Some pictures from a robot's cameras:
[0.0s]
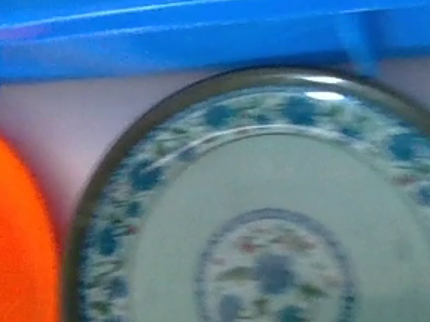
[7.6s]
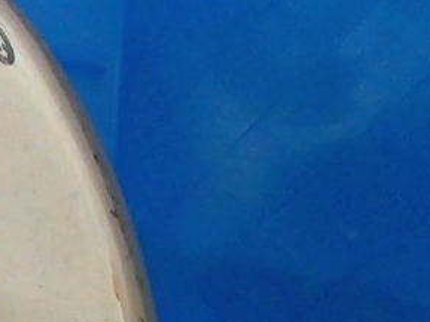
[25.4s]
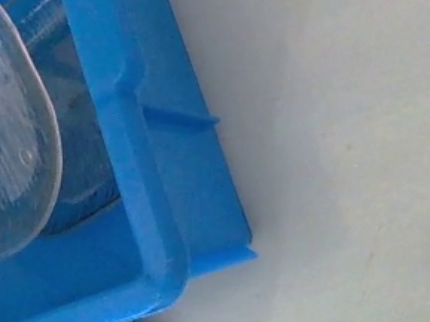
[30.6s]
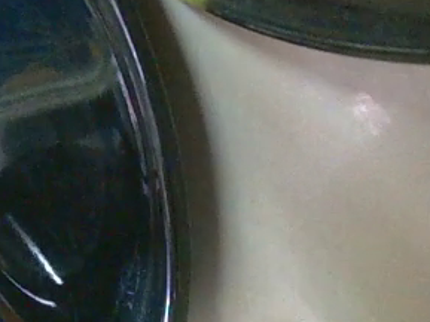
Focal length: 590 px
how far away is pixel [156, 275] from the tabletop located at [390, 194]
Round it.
4 centimeters
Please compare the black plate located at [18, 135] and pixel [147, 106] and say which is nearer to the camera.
pixel [147, 106]
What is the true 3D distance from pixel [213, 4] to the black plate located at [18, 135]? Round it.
7 centimeters
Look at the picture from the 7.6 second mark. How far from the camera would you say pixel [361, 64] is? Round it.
22 centimeters
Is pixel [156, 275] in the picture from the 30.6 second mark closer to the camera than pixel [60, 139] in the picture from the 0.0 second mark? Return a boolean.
true
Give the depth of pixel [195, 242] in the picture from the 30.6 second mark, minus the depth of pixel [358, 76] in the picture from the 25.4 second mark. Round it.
-14 centimeters
